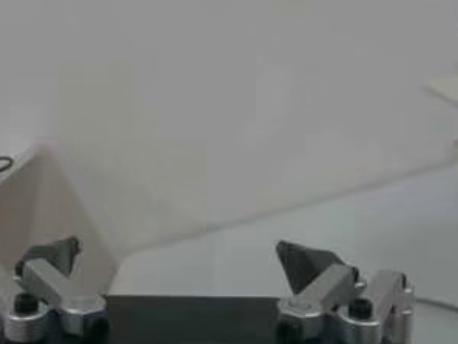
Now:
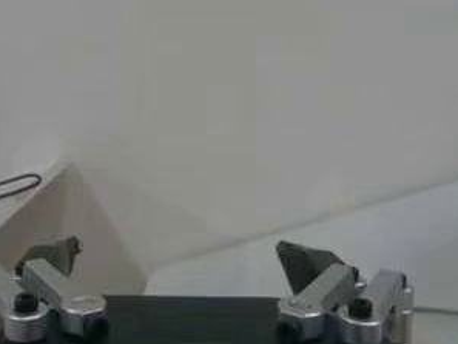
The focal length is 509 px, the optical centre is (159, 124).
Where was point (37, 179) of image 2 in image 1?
[9, 162]
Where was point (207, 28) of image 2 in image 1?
[183, 17]
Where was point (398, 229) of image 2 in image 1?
[362, 218]
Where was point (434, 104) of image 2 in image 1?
[401, 97]
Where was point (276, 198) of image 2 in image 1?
[247, 186]
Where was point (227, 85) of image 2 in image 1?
[201, 74]
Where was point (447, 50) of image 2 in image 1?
[416, 45]
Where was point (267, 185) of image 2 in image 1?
[238, 174]
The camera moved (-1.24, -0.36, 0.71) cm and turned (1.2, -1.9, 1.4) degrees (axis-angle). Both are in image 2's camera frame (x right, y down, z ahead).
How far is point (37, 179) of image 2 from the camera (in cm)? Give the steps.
In image 1: (9, 162)
Lens distortion: small
Without the rotation = (9, 162) rotated by (-1.2, 1.9, -1.4) degrees = (28, 176)
Shift in x = 28 - 37 = -9 px, too small to triangulate
Depth by eye: about 62.6 cm
